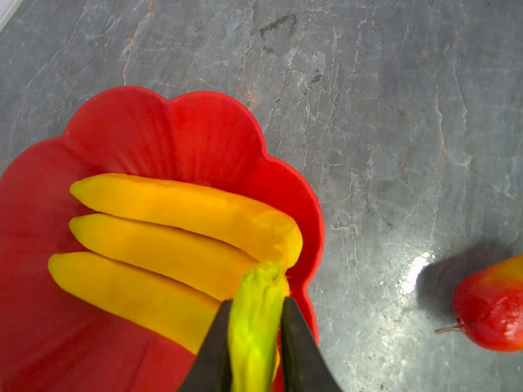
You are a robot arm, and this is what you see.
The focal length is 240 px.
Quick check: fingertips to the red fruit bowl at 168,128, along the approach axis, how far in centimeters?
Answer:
13.1
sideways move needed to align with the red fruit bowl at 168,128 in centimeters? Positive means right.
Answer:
-6.6
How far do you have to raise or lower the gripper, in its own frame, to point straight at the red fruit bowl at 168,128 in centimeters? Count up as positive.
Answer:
3.5
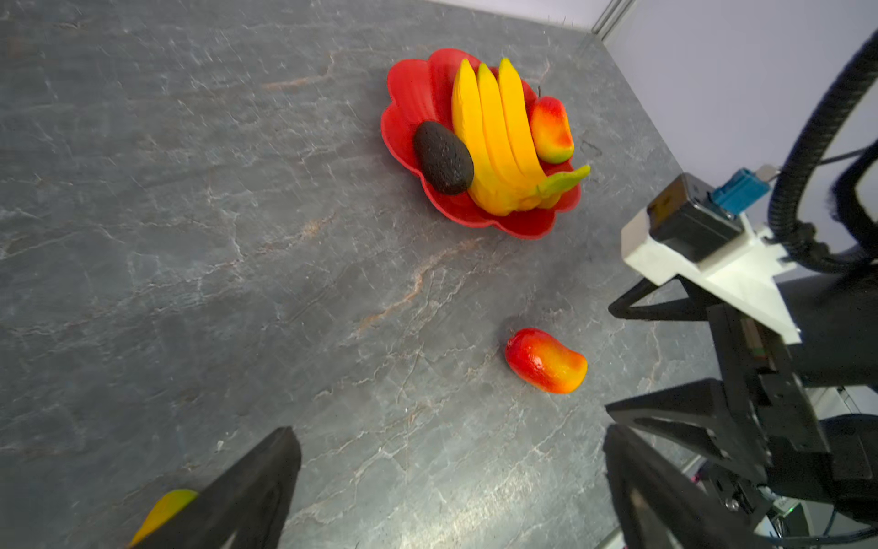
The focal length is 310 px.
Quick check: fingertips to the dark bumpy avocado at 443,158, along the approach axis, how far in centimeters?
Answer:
27.8
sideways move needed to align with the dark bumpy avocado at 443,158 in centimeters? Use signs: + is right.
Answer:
0.5
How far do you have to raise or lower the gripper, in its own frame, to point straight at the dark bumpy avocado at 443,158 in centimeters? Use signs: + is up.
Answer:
4.1
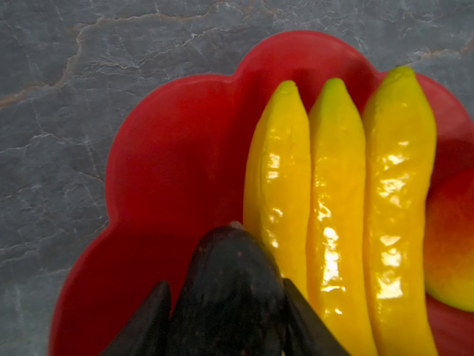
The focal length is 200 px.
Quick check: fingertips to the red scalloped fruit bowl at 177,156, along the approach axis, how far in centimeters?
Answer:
4.0
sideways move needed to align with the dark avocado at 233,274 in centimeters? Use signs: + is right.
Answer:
0.6
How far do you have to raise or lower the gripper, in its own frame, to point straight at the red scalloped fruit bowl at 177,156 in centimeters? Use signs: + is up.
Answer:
4.9
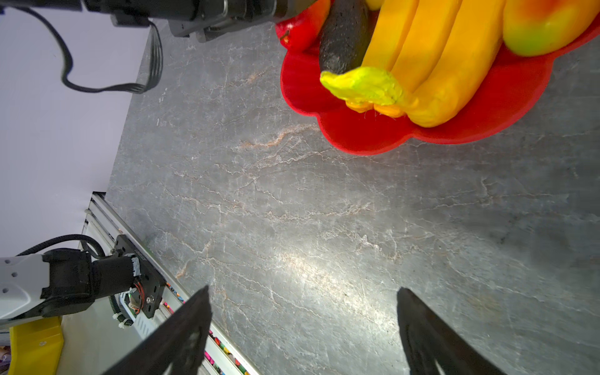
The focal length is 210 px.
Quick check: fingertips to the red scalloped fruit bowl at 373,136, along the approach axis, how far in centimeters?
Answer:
11.8
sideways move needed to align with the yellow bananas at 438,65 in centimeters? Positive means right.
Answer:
11.1
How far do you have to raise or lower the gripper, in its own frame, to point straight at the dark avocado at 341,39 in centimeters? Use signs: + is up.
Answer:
11.0
